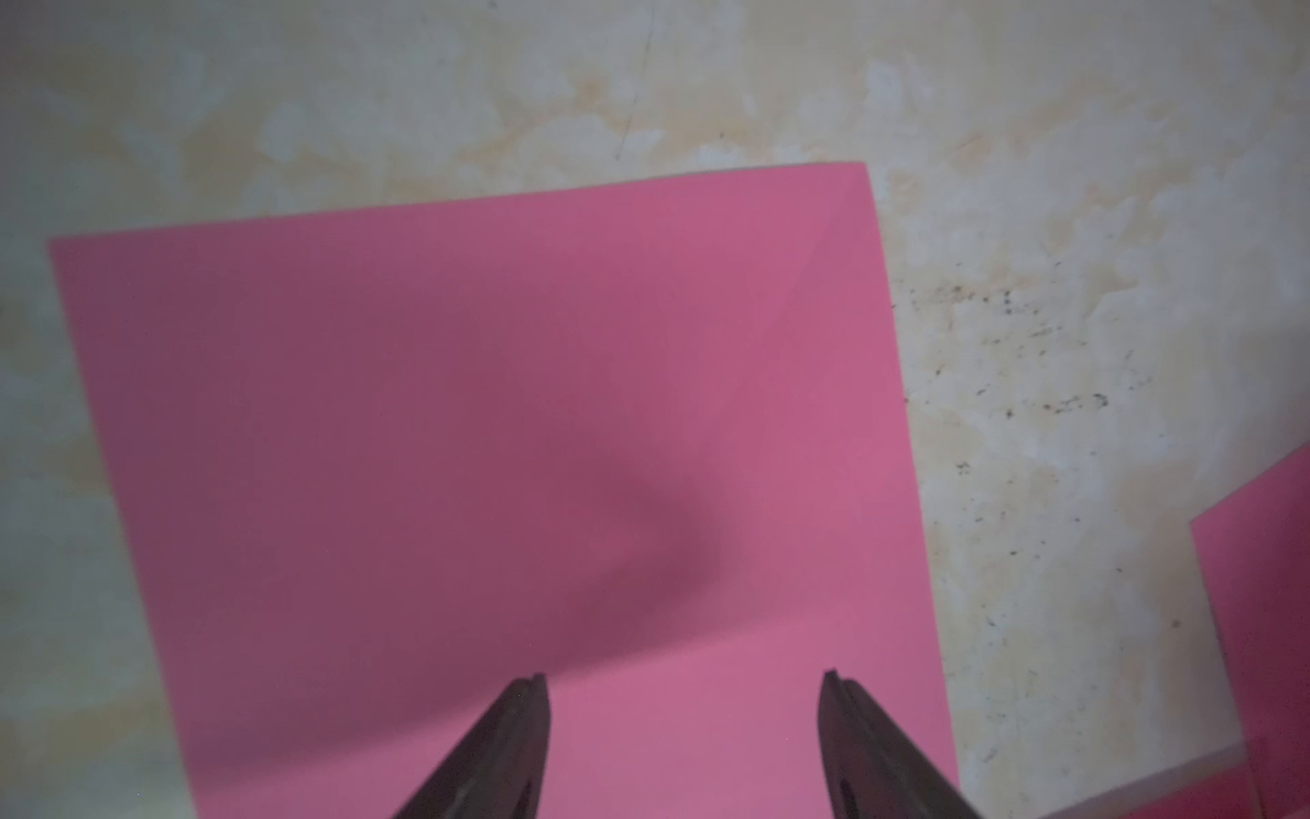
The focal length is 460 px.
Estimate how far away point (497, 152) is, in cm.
10.7
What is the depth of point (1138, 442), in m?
0.16
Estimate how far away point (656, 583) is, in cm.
11.7
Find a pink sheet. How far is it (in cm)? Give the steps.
Position in the image: (488, 439)
Edge pixels: (134, 558), (915, 480)
Size in pixels = sqrt((915 - 134)^2 + (558 - 480)^2) = 785 px
Physical size: about 18.6 cm
Depth = focal length * physical size / size in pixels = 460 * 18.6 / 785 = 10.9 cm
